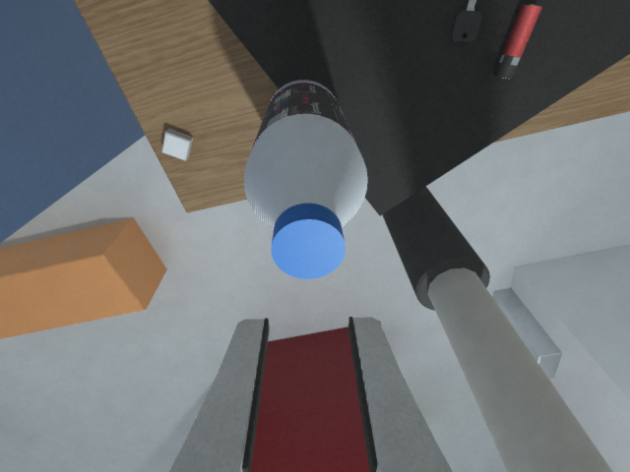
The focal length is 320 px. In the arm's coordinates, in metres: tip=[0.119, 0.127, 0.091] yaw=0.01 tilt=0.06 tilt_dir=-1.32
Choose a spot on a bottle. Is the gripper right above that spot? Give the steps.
Bottle: at (305, 178)
Going straight down, the gripper lands at: (306, 226)
Offset right in the picture ≈ 0.001 m
Offset up in the picture ≈ 0.006 m
Picture right, in the arm's axes = (cos(yaw), sin(yaw)) = (cos(0.01), sin(0.01)) = (1.000, 0.010)
Picture up, in the arm's axes = (-sin(yaw), cos(yaw)) = (-0.010, 1.000)
Move = offset right * picture right + offset up * picture up = 0.001 * (1.000, 0.010) + 0.006 * (-0.010, 1.000) = (0.001, 0.006) m
Target = tip + move = (0.119, 0.127) + (0.001, 0.006) = (0.120, 0.133) m
Distance to move = sqrt(0.001^2 + 0.006^2) = 0.006 m
Lined up (within 0.02 m)? 0.006 < 0.02, so yes
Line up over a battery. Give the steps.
Battery: at (518, 40)
Going straight down, the gripper lands at: (306, 226)
Offset right in the picture ≈ 0.171 m
Offset up in the picture ≈ 0.052 m
Picture right, in the arm's axes = (cos(yaw), sin(yaw)) = (cos(0.01), sin(0.01)) = (1.000, 0.010)
Picture up, in the arm's axes = (-sin(yaw), cos(yaw)) = (-0.010, 1.000)
Move = offset right * picture right + offset up * picture up = 0.171 * (1.000, 0.010) + 0.052 * (-0.010, 1.000) = (0.170, 0.054) m
Target = tip + move = (0.119, 0.127) + (0.170, 0.054) = (0.289, 0.181) m
Distance to move = sqrt(0.170^2 + 0.054^2) = 0.178 m
Lined up to begin with (within 0.02 m)? 0.178 >= 0.02, so no
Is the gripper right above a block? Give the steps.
Block: at (177, 145)
Going straight down, the gripper lands at: (306, 226)
Offset right in the picture ≈ -0.113 m
Offset up in the picture ≈ -0.030 m (measured parallel to the ground, though from here the point appears above the landing spot)
Picture right, in the arm's axes = (cos(yaw), sin(yaw)) = (cos(0.01), sin(0.01)) = (1.000, 0.010)
Picture up, in the arm's axes = (-sin(yaw), cos(yaw)) = (-0.010, 1.000)
Move = offset right * picture right + offset up * picture up = -0.113 * (1.000, 0.010) + (-0.030) * (-0.010, 1.000) = (-0.113, -0.031) m
Target = tip + move = (0.119, 0.127) + (-0.113, -0.031) = (0.006, 0.096) m
Distance to move = sqrt((-0.113)^2 + (-0.031)^2) = 0.117 m
Lined up (within 0.02 m)? 0.117 >= 0.02, so no
